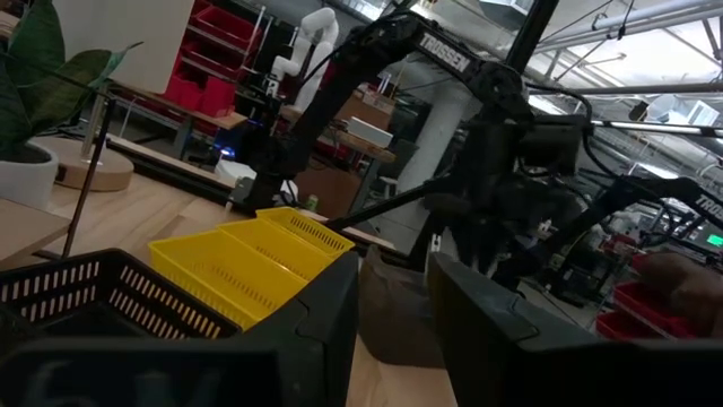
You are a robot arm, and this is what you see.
Operator: sideways offset the yellow basket at (x=237, y=280) vs gripper
Give it in centimetres. Positive means right.
Robot: -17.4
Operator: left or right to line up w/ the black basket at (x=94, y=294)?
Robot: left
Operator: What is the vertical displacement of the black basket at (x=94, y=294) from the gripper axis in the gripper's frame? Give it in centimetres. Count up as positive.
Robot: -14.5
Operator: gripper pushed 30 centimeters where it points... still short of the black basket at (x=94, y=294)? True or false?
Robot: false
